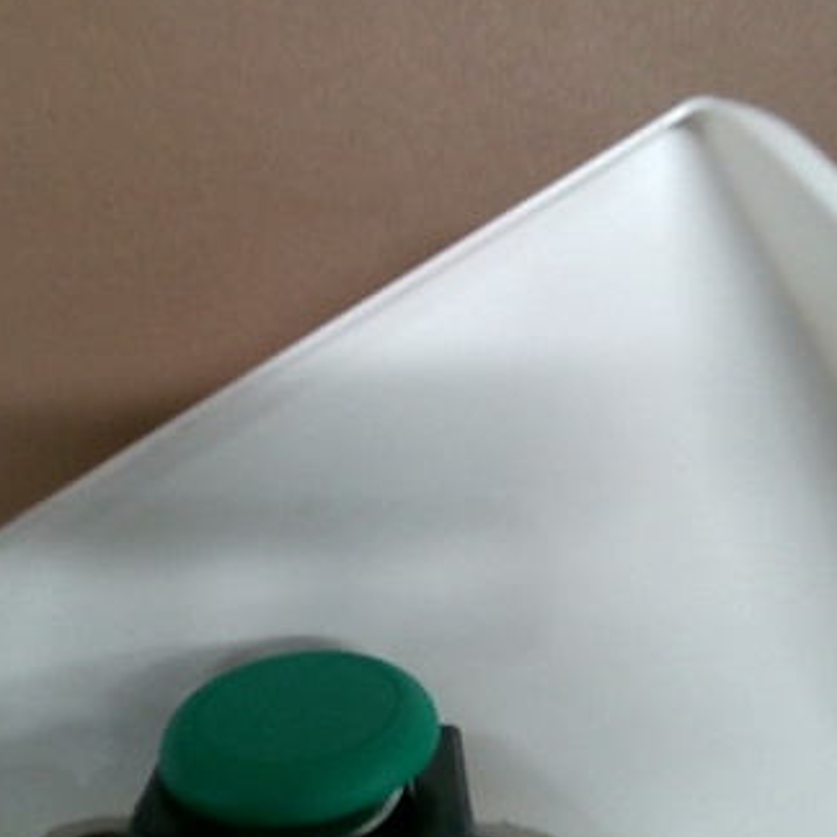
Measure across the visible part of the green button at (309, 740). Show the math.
Actual size ≈ 3.8 cm
Edge pixels: (164, 740), (437, 740)
Size in the image = 437 - 164 = 273 px
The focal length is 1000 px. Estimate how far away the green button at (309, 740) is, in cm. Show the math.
Depth = focal length × actual size / size in the image = 1000 × 3.8 / 273 = 13.9 cm
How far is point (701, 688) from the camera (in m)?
0.178
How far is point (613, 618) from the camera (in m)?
0.173
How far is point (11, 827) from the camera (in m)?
0.182
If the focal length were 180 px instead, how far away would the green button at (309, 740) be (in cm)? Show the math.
Depth = focal length × actual size / size in the image = 180 × 3.8 / 273 = 2.5 cm
